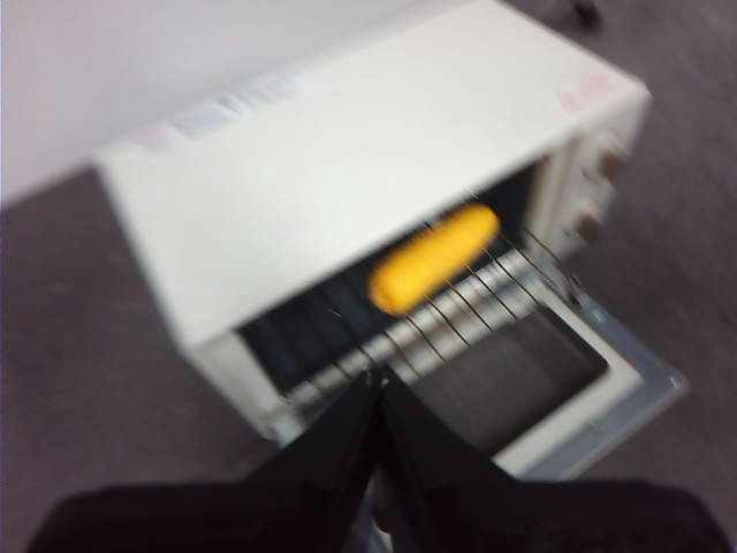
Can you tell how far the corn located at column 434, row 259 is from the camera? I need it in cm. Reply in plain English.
Looking through the camera, the corn located at column 434, row 259 is about 37.3 centimetres away.
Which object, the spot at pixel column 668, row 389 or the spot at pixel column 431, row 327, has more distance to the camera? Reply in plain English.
From the camera's viewpoint, the farther of the spot at pixel column 668, row 389 and the spot at pixel column 431, row 327 is the spot at pixel column 431, row 327.
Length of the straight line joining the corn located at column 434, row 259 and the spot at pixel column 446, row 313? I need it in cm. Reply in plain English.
A straight line from the corn located at column 434, row 259 to the spot at pixel column 446, row 313 would be 12.1 centimetres long.
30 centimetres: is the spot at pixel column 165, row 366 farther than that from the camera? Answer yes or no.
Yes.
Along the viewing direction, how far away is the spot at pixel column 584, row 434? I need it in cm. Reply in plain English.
From the lens, the spot at pixel column 584, row 434 is about 39.7 centimetres away.
